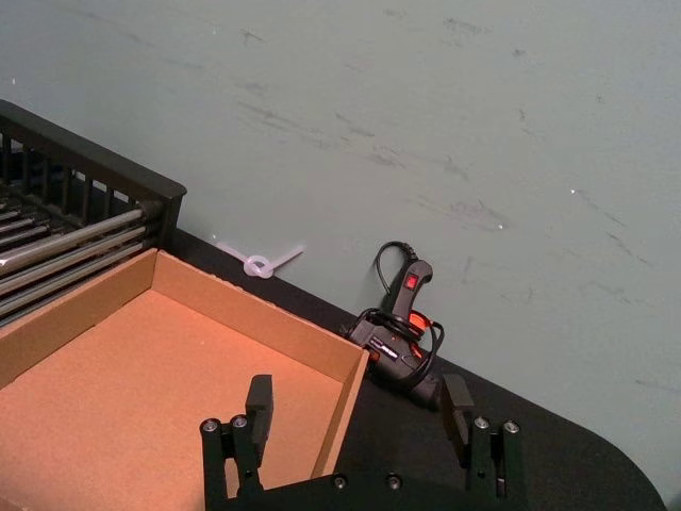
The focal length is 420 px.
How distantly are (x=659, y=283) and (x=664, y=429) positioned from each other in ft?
0.491

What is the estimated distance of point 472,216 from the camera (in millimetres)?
371

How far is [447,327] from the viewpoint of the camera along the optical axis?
41.7 centimetres

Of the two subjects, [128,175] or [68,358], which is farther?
[128,175]

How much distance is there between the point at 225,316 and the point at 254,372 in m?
0.059

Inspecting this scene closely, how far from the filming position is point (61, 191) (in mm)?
410

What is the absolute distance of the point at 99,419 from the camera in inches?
9.78

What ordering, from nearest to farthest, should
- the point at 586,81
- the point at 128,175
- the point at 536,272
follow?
the point at 586,81 → the point at 128,175 → the point at 536,272

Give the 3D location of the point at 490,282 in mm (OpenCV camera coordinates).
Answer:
(136, 19, 387)

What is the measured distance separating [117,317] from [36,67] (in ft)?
1.120

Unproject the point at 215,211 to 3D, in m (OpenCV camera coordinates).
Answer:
(-0.139, -0.055, 0.455)

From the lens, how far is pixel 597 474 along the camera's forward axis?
1.186 ft

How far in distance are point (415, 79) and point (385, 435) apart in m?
0.287

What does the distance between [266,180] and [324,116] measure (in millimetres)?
88

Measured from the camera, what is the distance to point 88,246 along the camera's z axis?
28.6 centimetres

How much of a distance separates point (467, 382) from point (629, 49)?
0.305 meters

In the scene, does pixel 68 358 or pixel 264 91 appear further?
pixel 264 91

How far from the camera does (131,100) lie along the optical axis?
0.441 meters

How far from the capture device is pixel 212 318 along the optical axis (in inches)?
14.22

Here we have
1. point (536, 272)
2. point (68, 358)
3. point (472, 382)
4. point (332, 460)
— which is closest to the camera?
point (332, 460)

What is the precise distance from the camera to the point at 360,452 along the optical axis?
0.971ft

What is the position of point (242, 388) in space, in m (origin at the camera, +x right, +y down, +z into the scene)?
(-0.074, 0.093, 0.307)

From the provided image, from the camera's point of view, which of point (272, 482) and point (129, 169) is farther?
point (129, 169)
